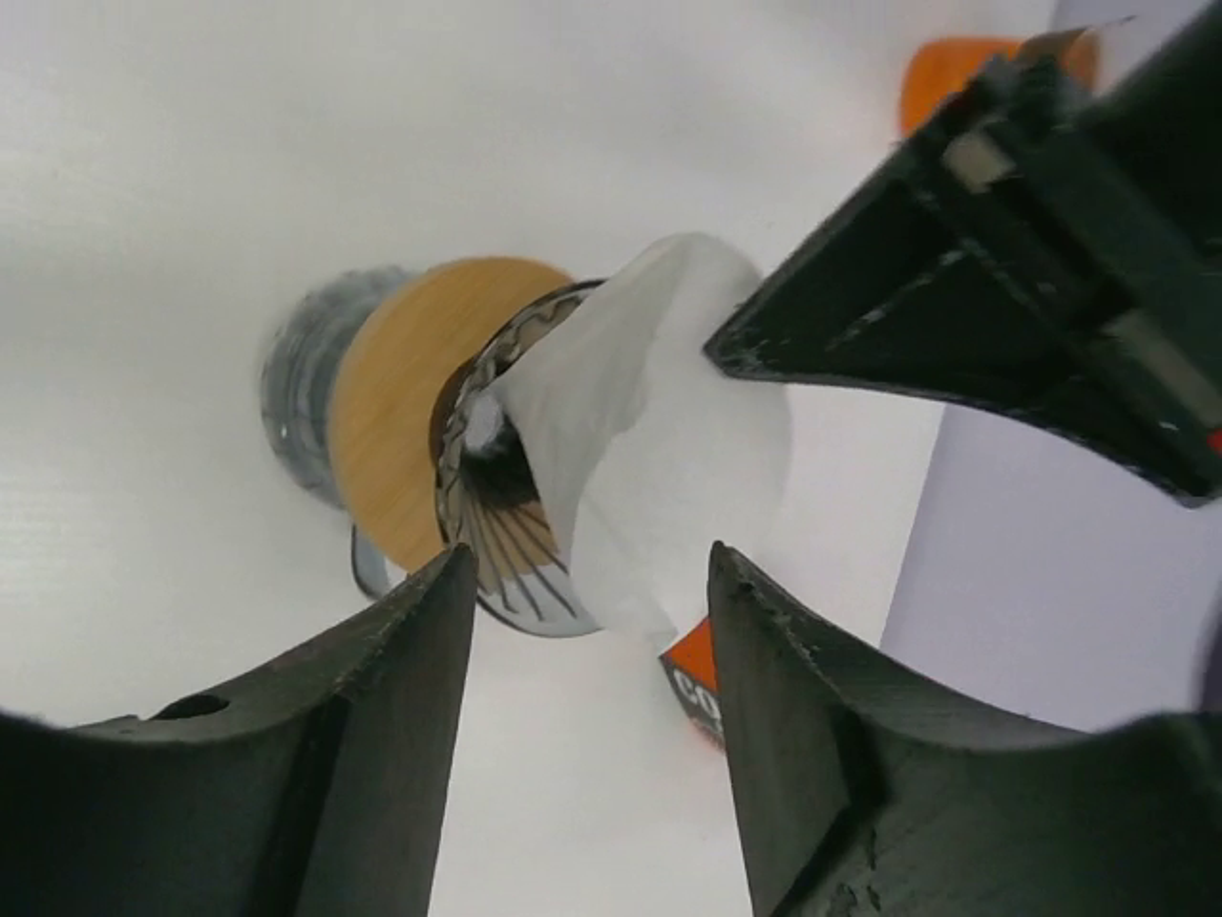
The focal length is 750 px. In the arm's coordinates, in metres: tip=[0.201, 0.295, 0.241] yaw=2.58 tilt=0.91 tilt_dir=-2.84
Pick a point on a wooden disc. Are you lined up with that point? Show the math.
Wooden disc: at (443, 316)
Spot straight below the gripper: (348, 455)
Offset right in the picture ≈ 0.034 m
Offset up in the picture ≈ 0.044 m
Picture right, in the arm's axes = (cos(yaw), sin(yaw)) = (cos(2.58), sin(2.58)) = (-0.846, 0.533)
Picture up, in the arm's axes = (-sin(yaw), cos(yaw)) = (-0.533, -0.846)
Move = offset right × picture right + offset up × picture up = 0.034 × (-0.846, 0.533) + 0.044 × (-0.533, -0.846) = (-0.052, -0.019) m
Target = tip + move = (0.201, 0.295) + (-0.052, -0.019) = (0.149, 0.276) m
Distance to move = √((-0.052)² + (-0.019)²) = 0.055 m
Lined up (within 0.02 m)? 0.055 ≥ 0.02, so no
